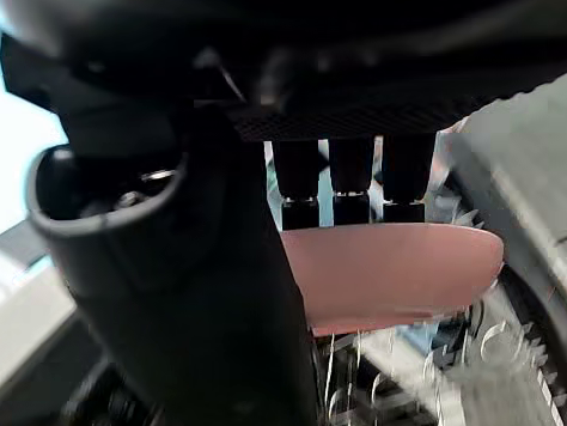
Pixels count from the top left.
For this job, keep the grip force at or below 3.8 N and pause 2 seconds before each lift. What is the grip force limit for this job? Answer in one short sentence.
The grip force limit is 3.8 N.
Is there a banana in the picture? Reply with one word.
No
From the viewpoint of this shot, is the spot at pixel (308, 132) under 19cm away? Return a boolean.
True
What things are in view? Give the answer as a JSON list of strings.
["black gripper parts", "pink plate-like object", "thin wire prongs"]
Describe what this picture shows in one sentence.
A close, partly blurry view past black gripper parts shows a smooth pink object that looks like a plate, above a set of thin wire prongs.
